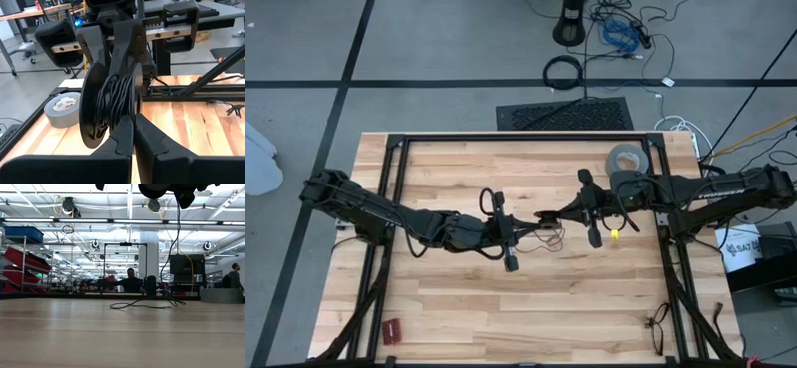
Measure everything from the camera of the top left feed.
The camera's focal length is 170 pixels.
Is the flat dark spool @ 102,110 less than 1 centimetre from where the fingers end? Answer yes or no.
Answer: no
